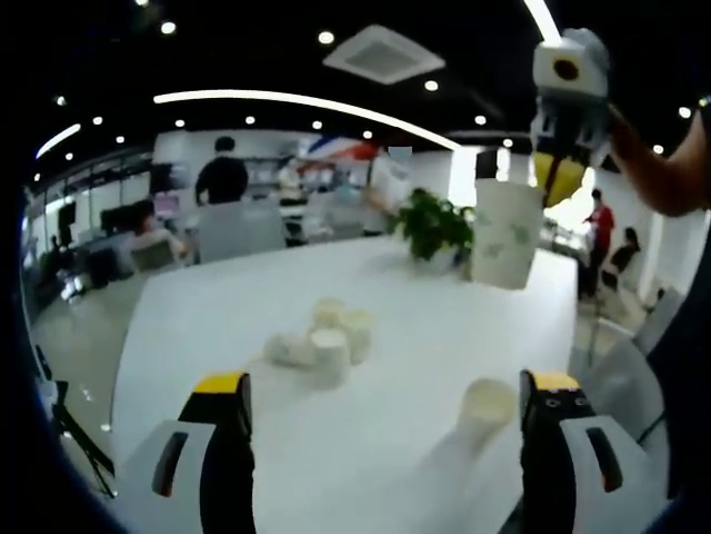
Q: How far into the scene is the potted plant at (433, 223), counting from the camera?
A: It's roughly 0.782 m from the lens.
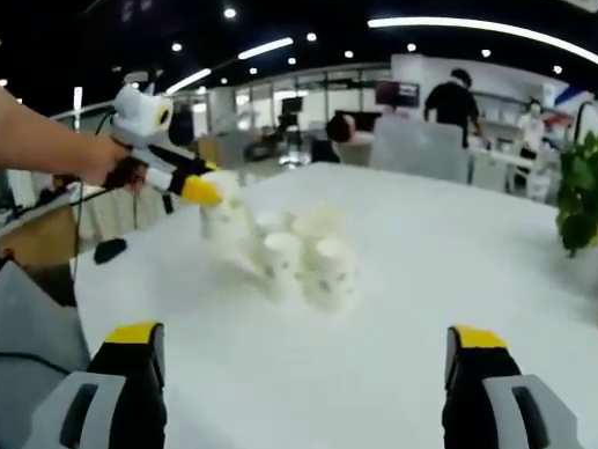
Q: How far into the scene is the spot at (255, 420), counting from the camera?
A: It's roughly 0.175 m from the lens.
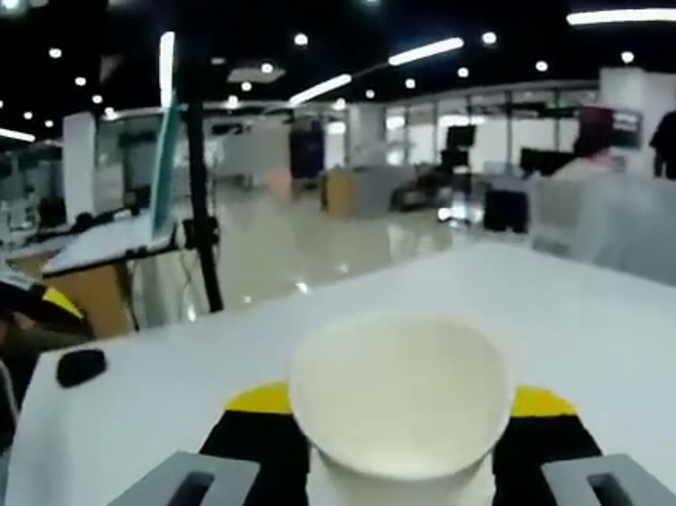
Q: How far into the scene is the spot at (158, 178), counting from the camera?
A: It's roughly 0.478 m from the lens.
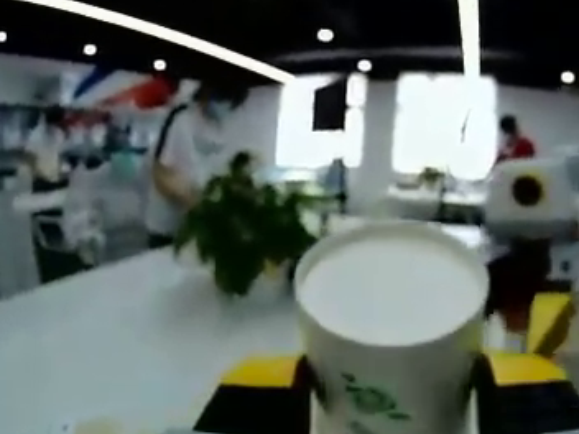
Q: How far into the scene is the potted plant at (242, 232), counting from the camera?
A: It's roughly 0.722 m from the lens.
